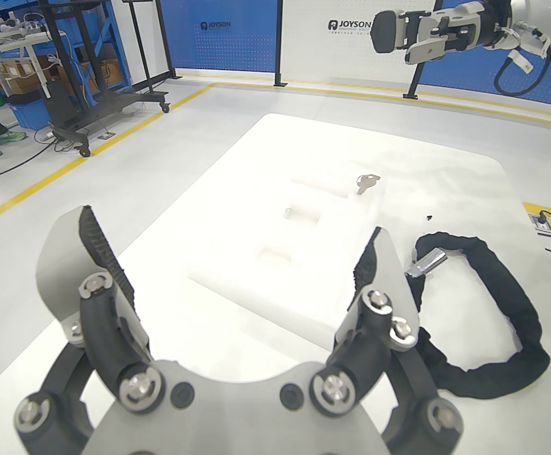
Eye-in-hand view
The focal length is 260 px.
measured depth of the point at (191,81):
10.4 feet
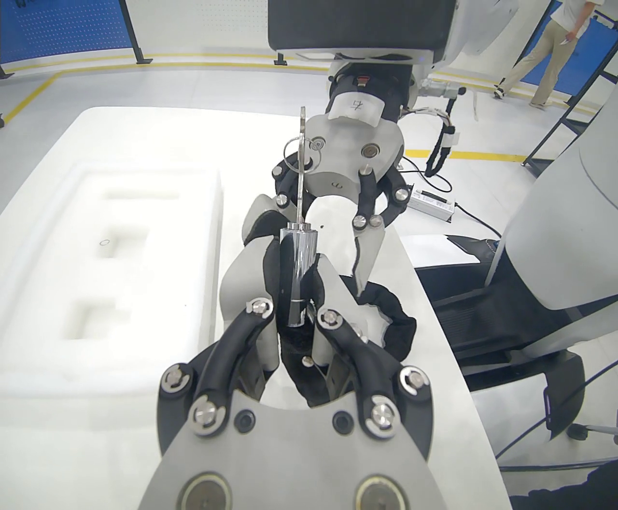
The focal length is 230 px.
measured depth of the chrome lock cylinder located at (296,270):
0.3 feet
